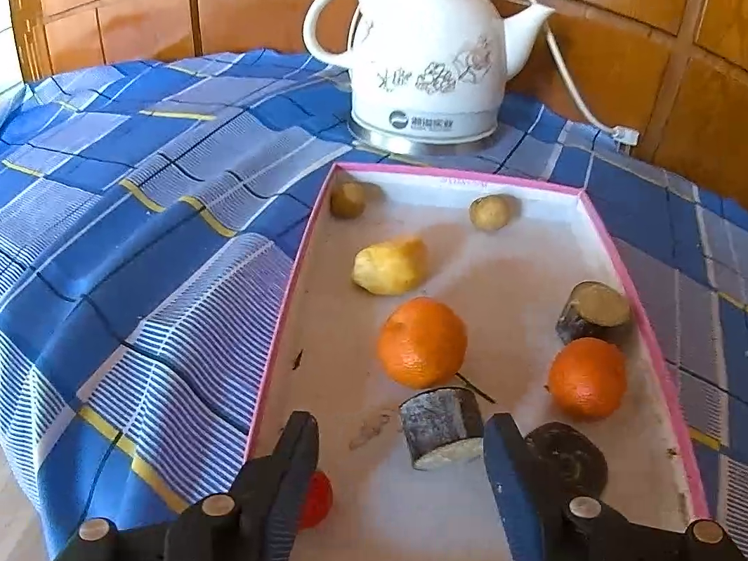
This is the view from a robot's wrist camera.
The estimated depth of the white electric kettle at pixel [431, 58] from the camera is 13 in.
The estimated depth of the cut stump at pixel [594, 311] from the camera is 9 in.
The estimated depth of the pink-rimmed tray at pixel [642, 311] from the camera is 9 in.
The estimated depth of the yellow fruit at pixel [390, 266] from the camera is 9 in.
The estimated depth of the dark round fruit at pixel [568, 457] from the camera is 6 in.
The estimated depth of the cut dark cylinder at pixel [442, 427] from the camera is 6 in.
